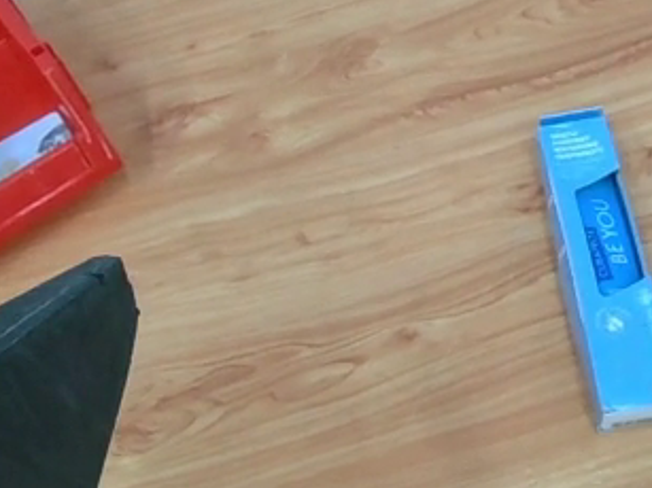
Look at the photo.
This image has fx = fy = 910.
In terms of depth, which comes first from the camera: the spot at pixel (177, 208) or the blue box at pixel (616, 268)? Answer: the blue box at pixel (616, 268)
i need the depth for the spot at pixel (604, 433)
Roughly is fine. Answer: about 43 centimeters
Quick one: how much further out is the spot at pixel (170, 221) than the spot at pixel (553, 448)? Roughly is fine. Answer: about 10 centimeters
